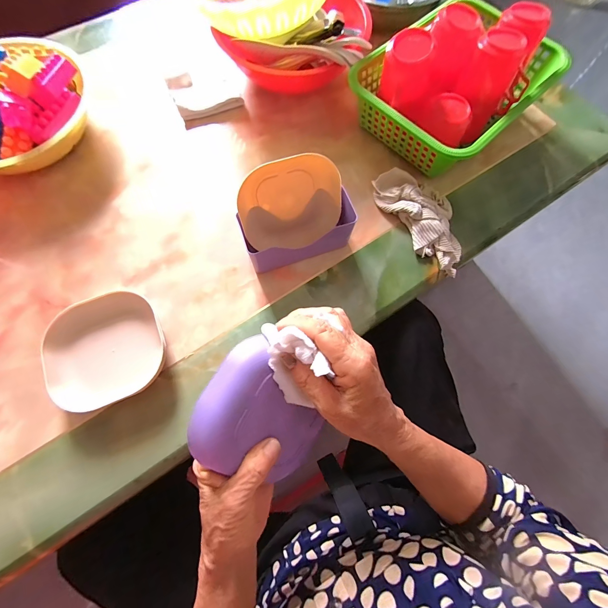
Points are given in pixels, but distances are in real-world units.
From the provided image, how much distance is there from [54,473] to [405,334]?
0.456 m

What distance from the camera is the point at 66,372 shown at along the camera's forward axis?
0.346m

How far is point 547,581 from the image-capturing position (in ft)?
0.707

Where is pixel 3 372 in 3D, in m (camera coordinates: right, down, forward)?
(-0.373, 0.085, 0.370)

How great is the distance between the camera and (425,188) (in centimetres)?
44.9

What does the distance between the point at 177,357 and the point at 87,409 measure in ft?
0.357

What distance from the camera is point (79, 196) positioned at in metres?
0.450

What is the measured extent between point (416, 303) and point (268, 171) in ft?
0.884

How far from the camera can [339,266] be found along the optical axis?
1.383ft

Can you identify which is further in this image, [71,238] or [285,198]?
[71,238]

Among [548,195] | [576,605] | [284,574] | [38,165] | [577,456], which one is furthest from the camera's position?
[577,456]

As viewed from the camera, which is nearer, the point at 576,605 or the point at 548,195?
the point at 576,605

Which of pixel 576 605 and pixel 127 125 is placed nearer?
pixel 576 605

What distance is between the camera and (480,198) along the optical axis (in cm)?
44.6

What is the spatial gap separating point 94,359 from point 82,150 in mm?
349

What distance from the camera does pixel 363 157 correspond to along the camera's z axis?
18.38 inches

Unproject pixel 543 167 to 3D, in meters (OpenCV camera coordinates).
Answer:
(0.381, -0.217, 0.474)

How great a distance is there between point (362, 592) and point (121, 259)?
0.468m

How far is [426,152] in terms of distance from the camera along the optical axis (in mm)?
427

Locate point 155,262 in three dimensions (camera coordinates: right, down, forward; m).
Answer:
(-0.209, -0.058, 0.420)

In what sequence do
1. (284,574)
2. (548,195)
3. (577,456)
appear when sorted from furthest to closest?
1. (577,456)
2. (548,195)
3. (284,574)

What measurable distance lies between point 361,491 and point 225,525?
8.73 inches

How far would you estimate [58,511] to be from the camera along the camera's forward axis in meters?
0.327
